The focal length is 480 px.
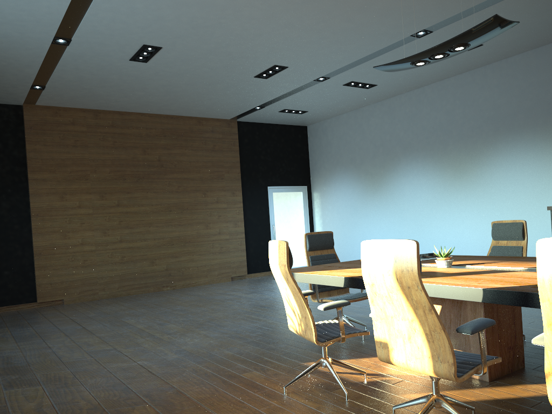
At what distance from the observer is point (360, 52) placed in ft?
23.4

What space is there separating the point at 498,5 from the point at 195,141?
21.4 ft

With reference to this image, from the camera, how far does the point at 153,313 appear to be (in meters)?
7.30

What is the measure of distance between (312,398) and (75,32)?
16.6 ft

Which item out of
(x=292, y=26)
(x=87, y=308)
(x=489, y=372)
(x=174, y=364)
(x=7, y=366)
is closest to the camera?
(x=489, y=372)

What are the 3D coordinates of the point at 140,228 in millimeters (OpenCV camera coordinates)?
(-2763, -5, 9773)

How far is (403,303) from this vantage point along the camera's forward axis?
253 centimetres

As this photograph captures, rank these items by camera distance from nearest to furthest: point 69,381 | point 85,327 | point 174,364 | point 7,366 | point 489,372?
point 489,372 < point 69,381 < point 174,364 < point 7,366 < point 85,327

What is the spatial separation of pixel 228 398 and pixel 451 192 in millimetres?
6809

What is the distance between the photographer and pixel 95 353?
5.05 metres

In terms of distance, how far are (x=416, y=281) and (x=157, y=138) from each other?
337 inches

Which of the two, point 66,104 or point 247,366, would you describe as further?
point 66,104

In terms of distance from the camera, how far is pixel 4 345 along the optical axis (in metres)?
5.76

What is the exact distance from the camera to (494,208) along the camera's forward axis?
8213 millimetres

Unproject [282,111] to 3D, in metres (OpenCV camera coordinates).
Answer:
(0.14, -2.59, 10.50)

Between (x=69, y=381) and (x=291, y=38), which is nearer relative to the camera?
(x=69, y=381)

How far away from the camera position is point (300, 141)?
12.2 metres

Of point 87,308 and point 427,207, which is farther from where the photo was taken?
point 427,207

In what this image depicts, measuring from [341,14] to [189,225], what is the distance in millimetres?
5875

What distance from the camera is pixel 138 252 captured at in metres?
9.74

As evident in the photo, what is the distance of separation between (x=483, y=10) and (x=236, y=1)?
309 centimetres

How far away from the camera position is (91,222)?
9.24m

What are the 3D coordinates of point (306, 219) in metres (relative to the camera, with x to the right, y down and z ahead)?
(0.80, -0.26, 12.28)
